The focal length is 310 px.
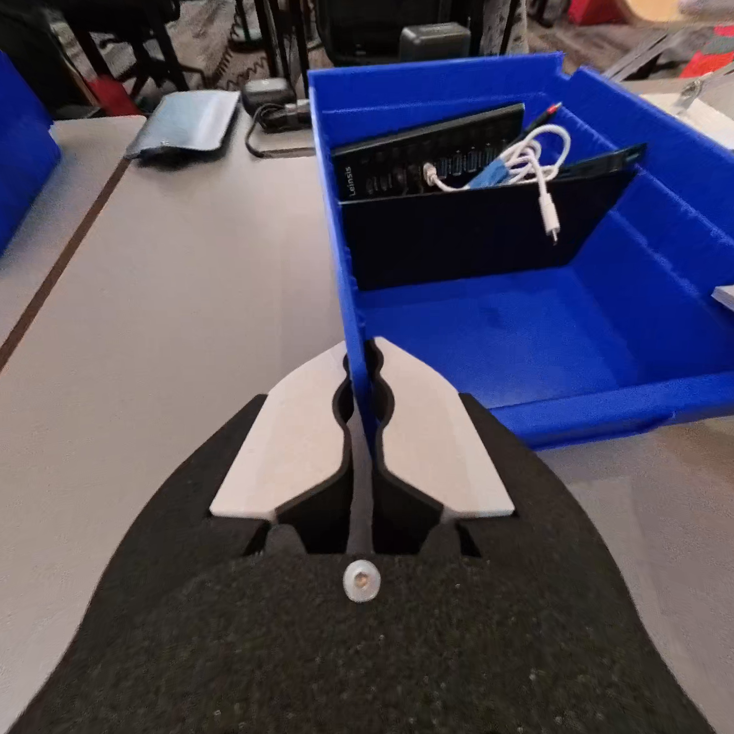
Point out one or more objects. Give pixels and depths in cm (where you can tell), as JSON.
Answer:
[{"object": "coiled white USB cable", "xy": [528, 159]}, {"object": "long black hub", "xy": [397, 166], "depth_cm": 27.1}, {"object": "smaller black hub", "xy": [603, 161], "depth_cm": 19.6}, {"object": "blue bin", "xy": [655, 401], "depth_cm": 14.2}, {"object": "black divider", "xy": [457, 238], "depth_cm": 21.7}, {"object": "grey pouch", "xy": [186, 123], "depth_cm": 39.5}]

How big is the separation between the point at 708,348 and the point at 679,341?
1.5cm

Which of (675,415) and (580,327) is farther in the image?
(580,327)

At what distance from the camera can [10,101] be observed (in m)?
0.345

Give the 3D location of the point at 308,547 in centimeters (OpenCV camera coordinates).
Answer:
(-3.0, 9.3, 15.9)

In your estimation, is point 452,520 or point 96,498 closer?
point 452,520

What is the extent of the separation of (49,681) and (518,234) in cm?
27.3

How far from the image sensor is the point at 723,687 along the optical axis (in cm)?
13.0

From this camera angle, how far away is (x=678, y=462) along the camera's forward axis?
17.9 cm

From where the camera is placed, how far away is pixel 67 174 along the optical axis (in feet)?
1.275

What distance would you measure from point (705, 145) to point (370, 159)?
8.43 inches

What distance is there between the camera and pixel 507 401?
0.660 feet

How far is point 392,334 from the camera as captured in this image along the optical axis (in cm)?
23.0

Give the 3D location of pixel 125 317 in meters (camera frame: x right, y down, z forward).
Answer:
(-0.195, -0.040, 0.249)

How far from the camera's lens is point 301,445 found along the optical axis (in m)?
0.078

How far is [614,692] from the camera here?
0.039 meters

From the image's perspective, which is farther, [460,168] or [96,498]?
[460,168]

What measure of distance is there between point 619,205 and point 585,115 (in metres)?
0.083
